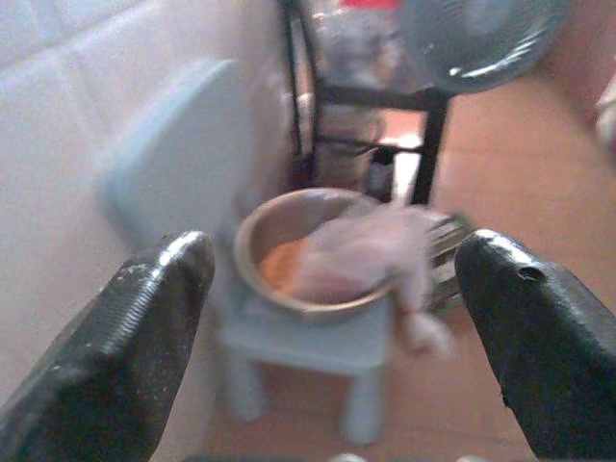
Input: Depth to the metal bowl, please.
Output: 77.4 cm
